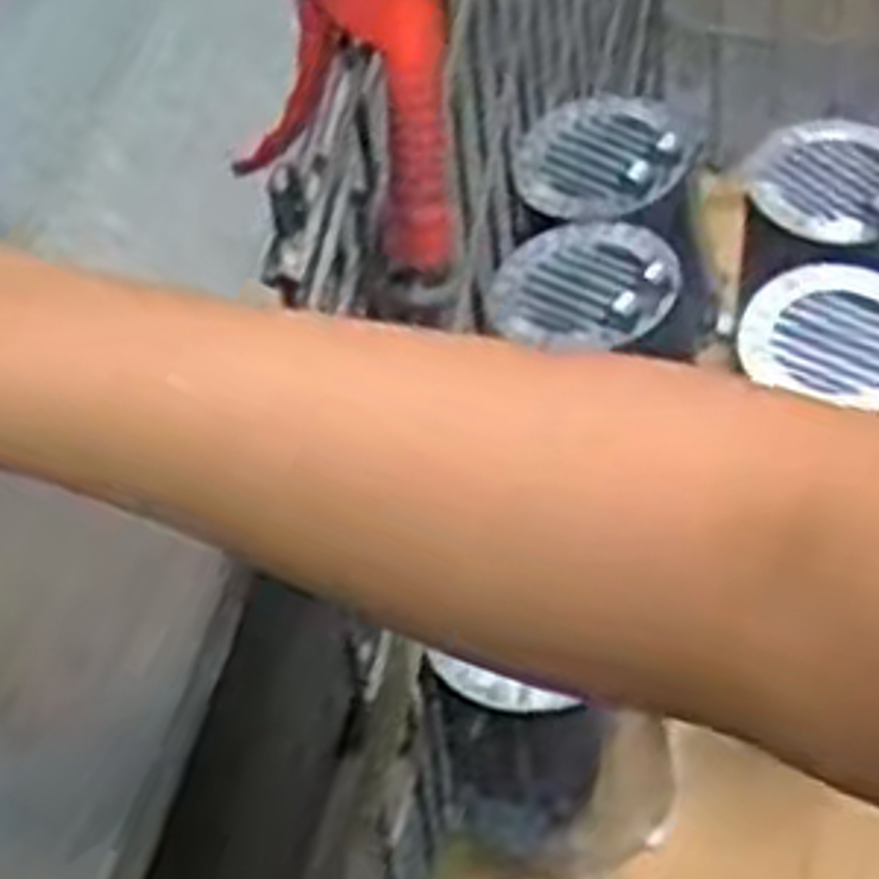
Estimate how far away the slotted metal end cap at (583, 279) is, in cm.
89.3
